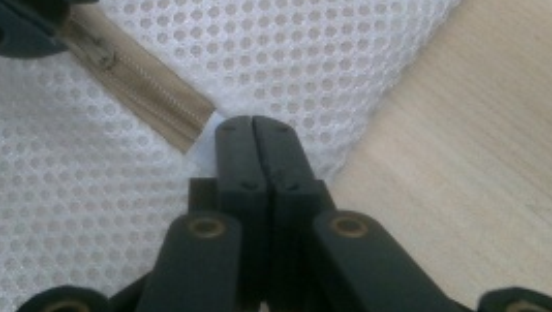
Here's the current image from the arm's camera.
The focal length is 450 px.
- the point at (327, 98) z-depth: 11.5 centimeters.
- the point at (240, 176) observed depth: 7.4 centimeters.
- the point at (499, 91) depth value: 12.5 centimeters.
